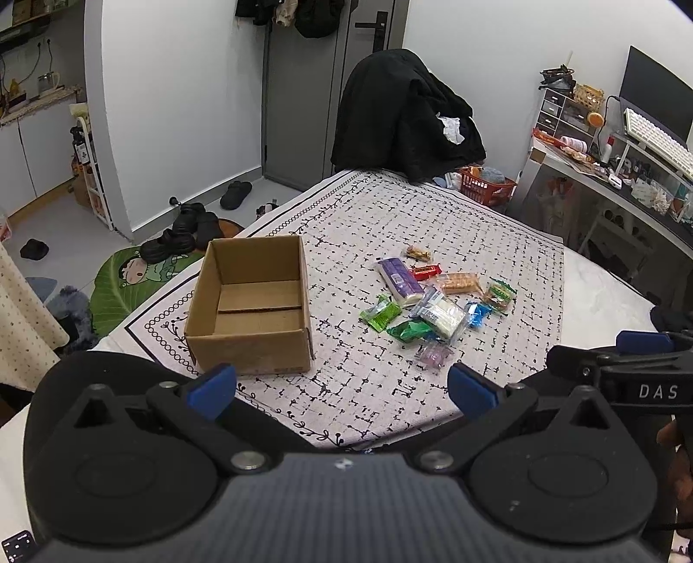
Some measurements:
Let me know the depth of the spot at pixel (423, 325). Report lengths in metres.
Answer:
0.451
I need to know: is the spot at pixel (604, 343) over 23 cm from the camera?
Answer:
Yes.
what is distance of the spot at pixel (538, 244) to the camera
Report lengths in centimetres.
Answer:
70.7
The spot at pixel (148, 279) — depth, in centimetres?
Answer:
111.6
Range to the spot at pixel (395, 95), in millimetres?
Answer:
743
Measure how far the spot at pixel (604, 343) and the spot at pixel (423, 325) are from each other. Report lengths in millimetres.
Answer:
433
